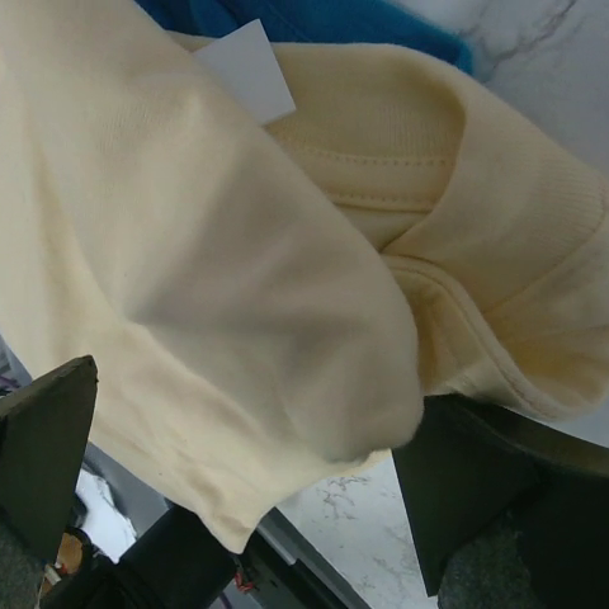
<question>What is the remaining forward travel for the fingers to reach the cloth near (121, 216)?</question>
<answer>~0.7 cm</answer>
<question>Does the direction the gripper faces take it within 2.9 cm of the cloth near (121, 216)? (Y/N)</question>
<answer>N</answer>
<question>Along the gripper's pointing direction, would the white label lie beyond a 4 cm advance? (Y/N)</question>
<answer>N</answer>
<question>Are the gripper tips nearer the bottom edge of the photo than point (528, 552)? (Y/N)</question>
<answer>N</answer>
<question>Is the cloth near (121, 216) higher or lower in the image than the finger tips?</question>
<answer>higher</answer>
